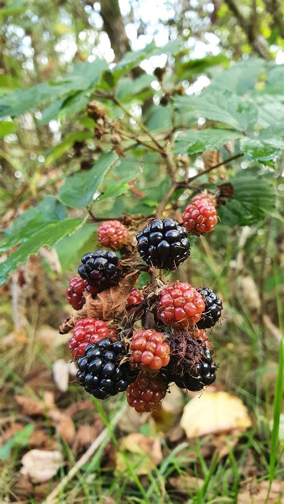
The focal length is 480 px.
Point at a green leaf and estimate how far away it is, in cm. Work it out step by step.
Pixel: (221, 109)
Opposite edges: (174, 99), (257, 116)
Span in pixels = sqrt((257 - 174)^2 + (116 - 99)^2) = 85 px
True span ≈ 3.9 cm
Distance = focal length * true span / span in pixels = 480 * 3.9 / 85 = 22.0 cm
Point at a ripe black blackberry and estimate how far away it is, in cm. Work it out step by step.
Pixel: (104, 369)
Opposite edges: (103, 338), (106, 398)
Span in pixels = sqrt((106 - 103)^2 + (398 - 338)^2) = 60 px
True span ≈ 1.8 cm
Distance = focal length * true span / span in pixels = 480 * 1.8 / 60 = 14.4 cm
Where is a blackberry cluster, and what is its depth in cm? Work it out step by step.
Pixel: (150, 305)
Opposite edges: (128, 402), (195, 196)
Span in pixels = sqrt((195 - 128)^2 + (402 - 196)^2) = 217 px
True span ≈ 7.0 cm
Distance = focal length * true span / span in pixels = 480 * 7.0 / 217 = 15.5 cm
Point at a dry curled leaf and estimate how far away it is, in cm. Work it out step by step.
Pixel: (104, 303)
Opposite edges: (59, 333), (139, 273)
Span in pixels = sqrt((139 - 59)^2 + (333 - 273)^2) = 100 px
True span ≈ 3.3 cm
Distance = focal length * true span / span in pixels = 480 * 3.3 / 100 = 15.8 cm
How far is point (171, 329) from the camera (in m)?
0.155
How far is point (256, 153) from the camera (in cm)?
17.5
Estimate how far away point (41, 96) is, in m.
0.240
